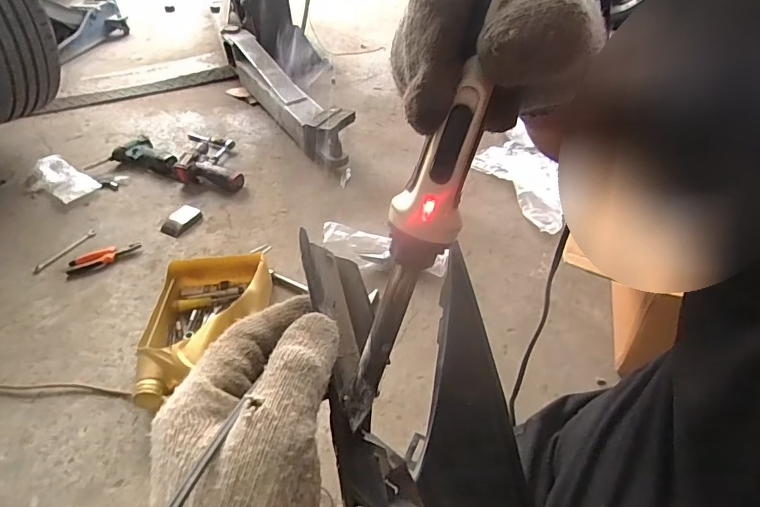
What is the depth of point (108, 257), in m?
1.096
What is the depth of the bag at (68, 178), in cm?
135.2
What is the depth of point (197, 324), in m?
0.849
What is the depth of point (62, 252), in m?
1.137
